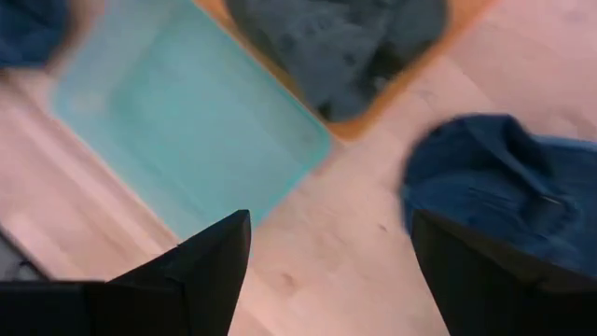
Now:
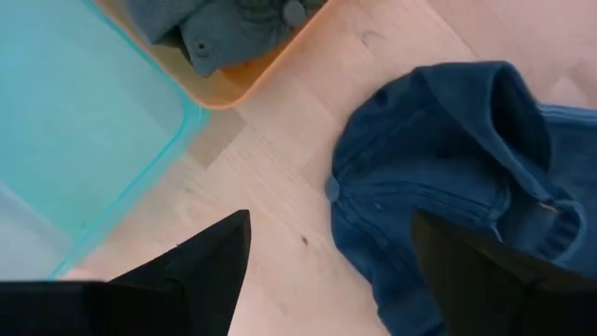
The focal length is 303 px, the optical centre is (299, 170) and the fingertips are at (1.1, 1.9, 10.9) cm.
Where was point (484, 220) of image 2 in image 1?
[509, 210]
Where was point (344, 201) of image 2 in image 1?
[412, 200]
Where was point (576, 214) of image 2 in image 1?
[572, 205]
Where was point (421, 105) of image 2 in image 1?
[462, 136]
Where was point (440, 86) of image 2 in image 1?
[474, 127]
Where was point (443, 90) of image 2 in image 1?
[475, 129]
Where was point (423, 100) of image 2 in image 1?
[463, 134]
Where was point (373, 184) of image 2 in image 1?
[432, 187]
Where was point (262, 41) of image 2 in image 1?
[366, 101]
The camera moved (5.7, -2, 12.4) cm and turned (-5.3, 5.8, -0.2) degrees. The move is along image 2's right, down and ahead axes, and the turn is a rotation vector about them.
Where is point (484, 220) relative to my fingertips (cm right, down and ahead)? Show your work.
In image 1: (509, 210)
Lens distortion: small
Without the rotation = (509, 210) rotated by (5.3, -5.8, 0.2) degrees = (465, 181)
Parallax in y = 181 - 220 = -39 px
Pixels from centre = 181 - 170 = 11 px
Depth = (focal length · move down - pixels from centre · move ahead) / parallax = (303 · (-2) - 11 · 12.4) / (-39) = (-606 - 136.4) / (-39) = -742.4 / (-39) = 19.0 cm
Right of the camera = (x - centre x) · depth / focal length = (484 - 299) · 19.0 / 303 = 11.6 cm
Down from the camera = (y - centre y) · depth / focal length = (220 - 170) · 19.0 / 303 = 3.1 cm
Offset = (right, down, depth) - fingertips = (11.6, 3.1, 19.0) - (1.1, 1.9, 10.9) = (10.5, 1.2, 8.1) cm
If I closed now, would that point be between the fingertips? no
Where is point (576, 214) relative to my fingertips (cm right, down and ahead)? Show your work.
In image 1: (572, 205)
Lens distortion: small
Without the rotation = (572, 205) rotated by (5.3, -5.8, 0.2) degrees = (519, 176)
Parallax in x = 519 - 576 = -57 px
Pixels from centre = 519 - 299 = 220 px
Depth = (focal length · move right - pixels from centre · move ahead) / parallax = (303 · 5.7 - 220 · 12.4) / (-57) = (1727.1 - 2728) / (-57) = -1000.9 / (-57) = 17.6 cm
Right of the camera ≈ 16.3 cm
Down from the camera ≈ 2.6 cm
Offset = (right, down, depth) - fingertips = (16.3, 2.6, 17.6) - (1.1, 1.9, 10.9) = (15.2, 0.7, 6.7) cm
If I closed now, would that point be between the fingertips? no
